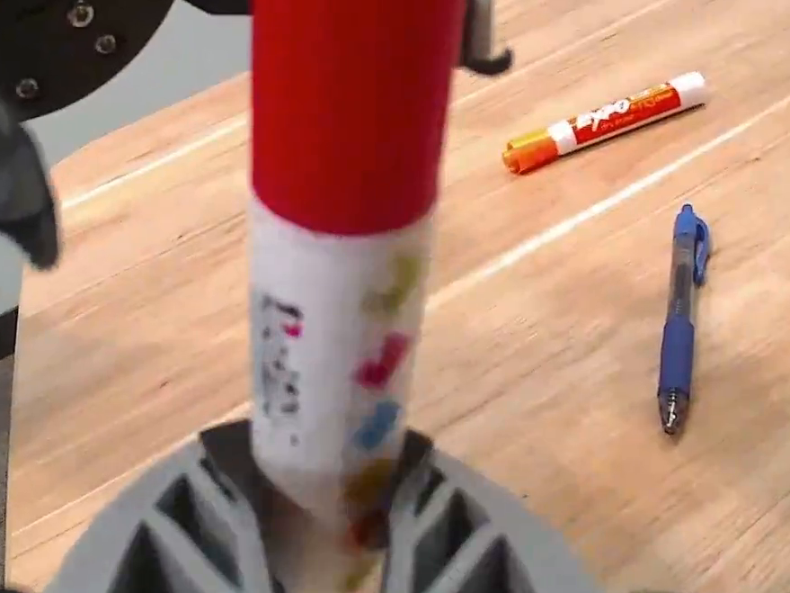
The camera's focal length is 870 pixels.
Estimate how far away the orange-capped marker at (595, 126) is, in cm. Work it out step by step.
Physical size ≈ 12.3 cm
Edges: (503, 162), (706, 84)
Apparent size = √((706 - 503)² + (162 - 84)²) = 217 px
Depth = focal length × physical size / apparent size = 870 × 12.3 / 217 = 49.3 cm
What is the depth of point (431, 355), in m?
0.36
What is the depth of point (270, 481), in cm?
10.4
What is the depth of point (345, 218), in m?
0.08
